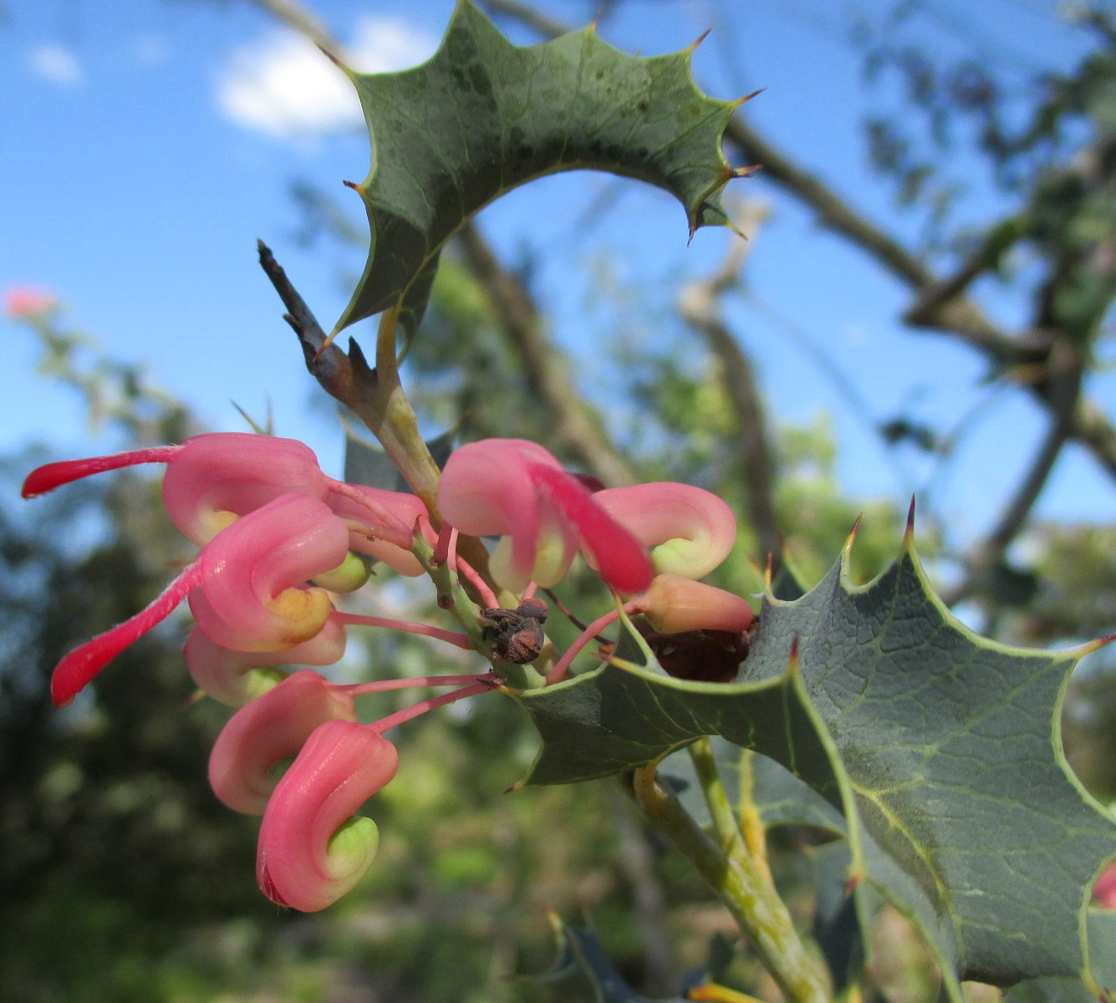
If you stretched a string from the pink filament @ x=90, y=467 straight to pixel x=924, y=857, how long would it be? Round it.
=> 6 cm
what is distance of the pink filament @ x=90, y=467 to the camera
Round it.
=> 8 cm
the depth at pixel x=924, y=857? Round it.
=> 7 cm
Checking: how far is pixel x=585, y=710 from my camera right now? Round it.
=> 7 cm
Is pixel x=481, y=163 at less than 5 cm from the camera?
=> no
Depth estimate for pixel x=389, y=98, please. Round it.
=> 8 cm
